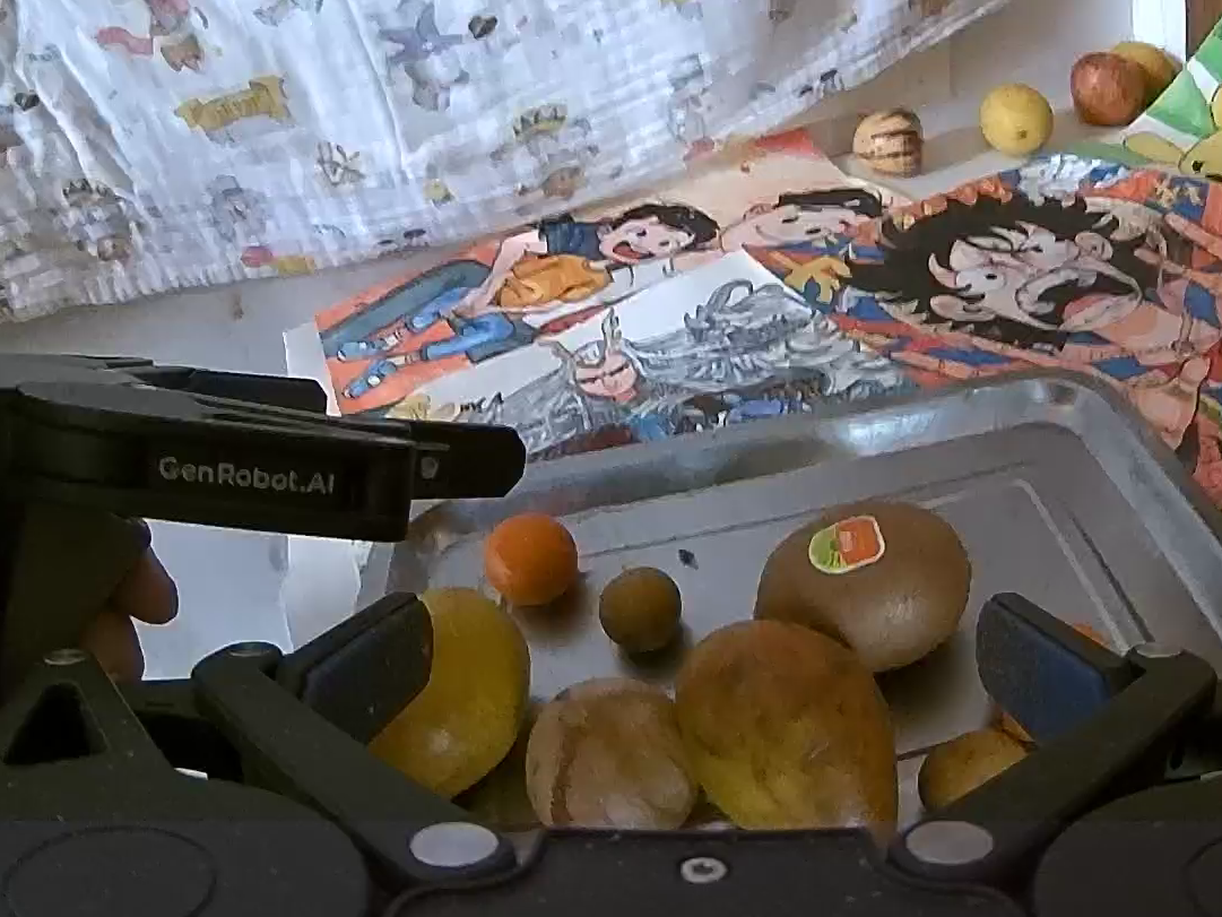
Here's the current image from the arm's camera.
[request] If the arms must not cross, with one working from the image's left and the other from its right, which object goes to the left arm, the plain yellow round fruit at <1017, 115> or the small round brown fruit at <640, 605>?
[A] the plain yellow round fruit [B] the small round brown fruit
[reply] B
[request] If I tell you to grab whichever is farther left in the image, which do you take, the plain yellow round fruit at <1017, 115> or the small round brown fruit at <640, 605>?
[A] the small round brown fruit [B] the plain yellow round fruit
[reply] A
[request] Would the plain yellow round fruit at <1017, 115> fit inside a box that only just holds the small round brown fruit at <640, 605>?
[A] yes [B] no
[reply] B
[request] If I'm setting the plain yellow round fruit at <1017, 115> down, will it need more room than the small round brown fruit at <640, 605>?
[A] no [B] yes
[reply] B
